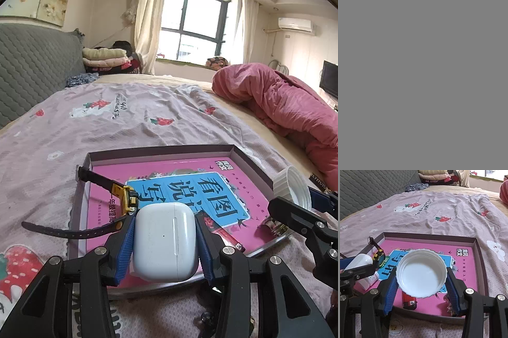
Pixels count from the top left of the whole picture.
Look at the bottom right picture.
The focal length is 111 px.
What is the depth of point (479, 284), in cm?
18.3
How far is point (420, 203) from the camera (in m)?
0.696
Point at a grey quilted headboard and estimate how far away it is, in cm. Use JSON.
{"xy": [342, 179], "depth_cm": 54.8}
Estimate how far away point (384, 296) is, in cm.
7.2
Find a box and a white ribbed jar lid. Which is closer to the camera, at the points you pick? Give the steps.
Box: at (479, 251), depth ~ 23.9 cm
White ribbed jar lid: at (421, 275), depth ~ 11.0 cm
Depths: 11.0 < 23.9
Answer: white ribbed jar lid
